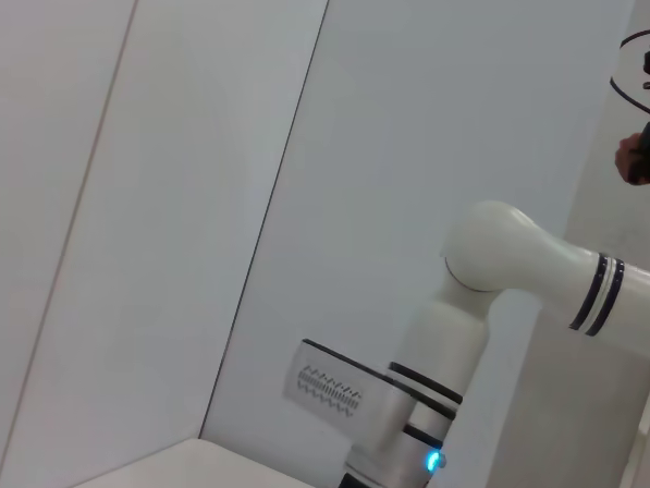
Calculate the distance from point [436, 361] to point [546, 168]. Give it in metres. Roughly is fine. around 0.48 metres
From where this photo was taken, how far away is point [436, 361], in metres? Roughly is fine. around 0.51 metres
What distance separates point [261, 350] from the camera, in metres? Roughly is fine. around 0.95 metres
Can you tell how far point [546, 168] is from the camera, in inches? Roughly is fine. around 35 inches
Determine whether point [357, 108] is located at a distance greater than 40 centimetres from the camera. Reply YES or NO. YES
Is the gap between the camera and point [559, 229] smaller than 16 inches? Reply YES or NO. NO
